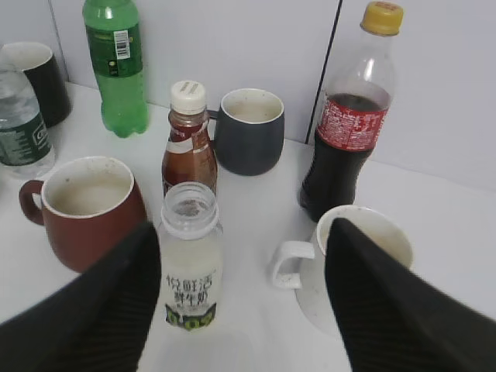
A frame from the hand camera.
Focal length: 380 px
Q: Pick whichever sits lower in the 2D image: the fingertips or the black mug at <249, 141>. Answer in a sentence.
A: The fingertips are lower in the 2D image.
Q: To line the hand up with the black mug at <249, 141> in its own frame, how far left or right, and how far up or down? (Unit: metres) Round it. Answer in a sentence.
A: The alignment correction needed for the black mug at <249, 141> in the gripper's frame is 0.01 m to the right and 0.07 m down.
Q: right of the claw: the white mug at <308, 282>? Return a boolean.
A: True
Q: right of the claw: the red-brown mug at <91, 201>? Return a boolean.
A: False
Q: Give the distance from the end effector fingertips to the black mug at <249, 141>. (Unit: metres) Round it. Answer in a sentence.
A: Distance from the claw tips to the black mug at <249, 141> is estimated at 0.32 m.
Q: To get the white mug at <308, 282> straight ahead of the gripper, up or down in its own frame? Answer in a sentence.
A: In the gripper's own frame, pointing straight at the white mug at <308, 282> requires the gripper to move down.
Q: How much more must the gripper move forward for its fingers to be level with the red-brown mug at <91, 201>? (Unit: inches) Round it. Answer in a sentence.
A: Projected onto the approach axis, the distance from the fingertips to the red-brown mug at <91, 201> comes to 9 in.
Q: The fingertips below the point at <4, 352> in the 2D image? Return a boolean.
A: False.
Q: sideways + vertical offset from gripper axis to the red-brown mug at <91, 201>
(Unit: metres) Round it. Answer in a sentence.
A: The sideways and vertical offset from the gripper's axis to the red-brown mug at <91, 201> is 0.15 m to the left and 0.11 m down.
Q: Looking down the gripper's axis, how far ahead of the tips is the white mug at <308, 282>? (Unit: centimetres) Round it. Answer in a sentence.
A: The approach-axis offset between the TCP and the white mug at <308, 282> is 16 cm.
